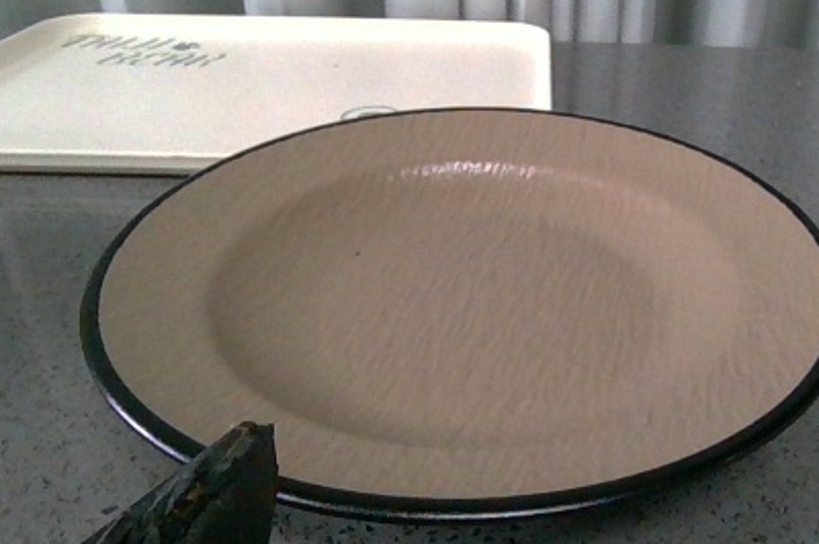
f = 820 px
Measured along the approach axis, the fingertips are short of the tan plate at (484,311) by 15.2 cm.
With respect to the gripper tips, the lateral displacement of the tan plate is 2.1 cm to the left.
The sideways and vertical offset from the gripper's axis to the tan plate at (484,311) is 2.1 cm to the left and 8.0 cm down.
